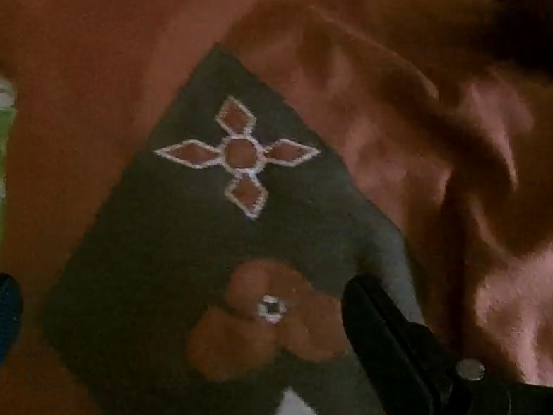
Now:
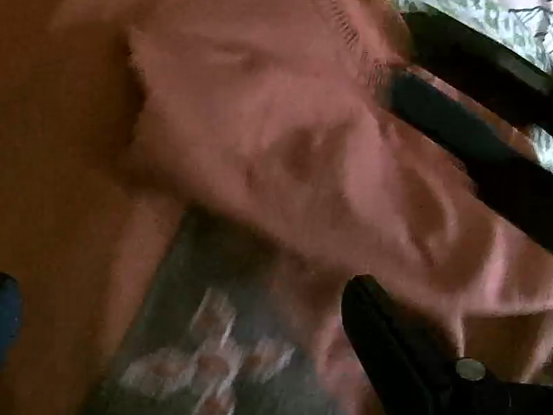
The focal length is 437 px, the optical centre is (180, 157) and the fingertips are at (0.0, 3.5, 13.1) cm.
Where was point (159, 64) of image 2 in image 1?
out of view
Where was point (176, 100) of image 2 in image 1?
[209, 5]
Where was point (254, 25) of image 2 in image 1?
out of view
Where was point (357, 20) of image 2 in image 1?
out of view
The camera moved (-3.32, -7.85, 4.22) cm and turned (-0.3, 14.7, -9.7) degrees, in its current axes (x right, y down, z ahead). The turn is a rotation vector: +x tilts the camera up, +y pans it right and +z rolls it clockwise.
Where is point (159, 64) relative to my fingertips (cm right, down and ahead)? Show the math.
Match in image 1: out of view, so can't triangulate
Estimated depth ~ 18.9 cm
Right of the camera = (x - centre x) * depth / focal length = (159 - 180) * 18.9 / 437 = -0.9 cm
Down from the camera = (y - centre y) * depth / focal length = (64 - 157) * 18.9 / 437 = -4.0 cm
From the fingertips = (right, down, depth) - fingertips = (-0.9, -4.0, 18.9) - (0.0, 3.5, 13.1) = (-0.9, -7.5, 5.8) cm
Between the fingers? no
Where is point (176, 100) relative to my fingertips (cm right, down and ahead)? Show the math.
Match in image 1: (209, 5)
Lens distortion: too large to triangulate
Estimated depth ~ 18.2 cm
Right of the camera = (x - centre x) * depth / focal length = (176 - 180) * 18.2 / 437 = -0.2 cm
Down from the camera = (y - centre y) * depth / focal length = (100 - 157) * 18.2 / 437 = -2.4 cm
From the fingertips = (right, down, depth) - fingertips = (-0.2, -2.4, 18.2) - (0.0, 3.5, 13.1) = (-0.2, -5.9, 5.1) cm
Between the fingers? no
